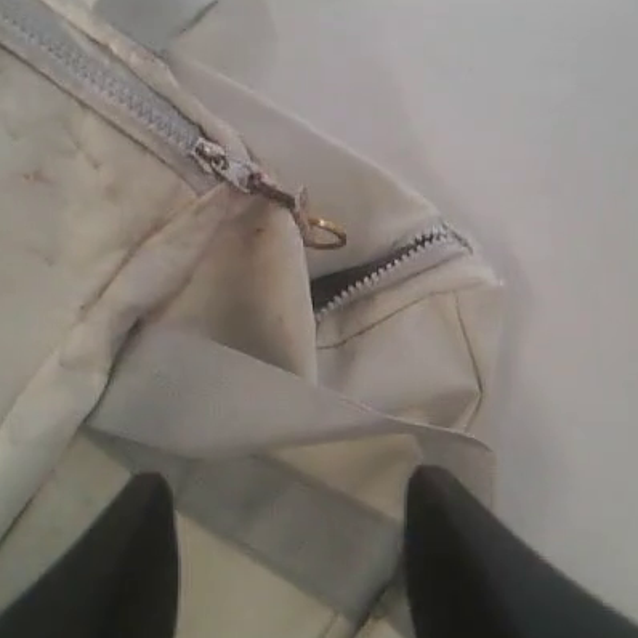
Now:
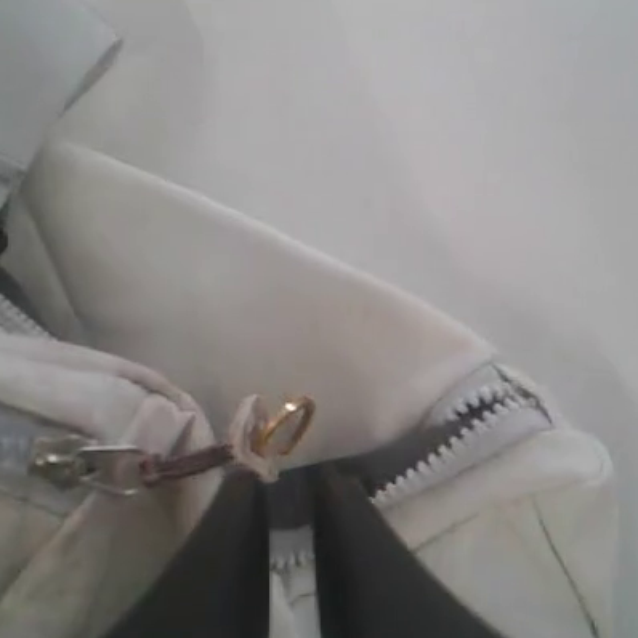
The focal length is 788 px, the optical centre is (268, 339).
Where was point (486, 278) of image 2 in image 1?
[426, 191]
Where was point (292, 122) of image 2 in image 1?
[317, 87]
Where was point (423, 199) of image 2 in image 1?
[394, 143]
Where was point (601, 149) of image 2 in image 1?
[506, 129]
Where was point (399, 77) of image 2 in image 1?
[391, 72]
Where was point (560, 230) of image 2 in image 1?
[475, 170]
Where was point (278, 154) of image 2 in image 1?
[304, 104]
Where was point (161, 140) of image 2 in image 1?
[224, 85]
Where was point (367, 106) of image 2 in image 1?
[368, 85]
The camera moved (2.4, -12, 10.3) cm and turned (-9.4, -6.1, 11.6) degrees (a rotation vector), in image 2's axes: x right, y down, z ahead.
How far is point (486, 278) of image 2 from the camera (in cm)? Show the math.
Same point in image 1: (426, 191)
Lens distortion: small
With the camera's turn undone = (426, 191) rotated by (9.4, 6.1, -11.6) degrees = (476, 6)
Disparity in y = 6 - 278 = -272 px
Pixels from centre = 6 - 339 = -333 px
Depth = (focal length × move down - pixels from centre × move ahead) / disparity = (788 × (-12) - (-333) × 10.3) / (-272) = (-9456 - (-3429.9)) / (-272) = -6026.1 / (-272) = 22.2 cm
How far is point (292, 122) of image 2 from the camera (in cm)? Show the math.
Same point in image 1: (317, 87)
Lens distortion: small
With the camera's turn undone = (317, 87) rotated by (9.4, 6.1, -11.6) degrees = (338, -81)
Disparity in y = -81 - 122 = -203 px
Pixels from centre = -81 - 339 = -420 px
Depth = (focal length × move down - pixels from centre × move ahead) / disparity = (788 × (-12) - (-420) × 10.3) / (-203) = (-9456 - (-4326)) / (-203) = -5130 / (-203) = 25.3 cm
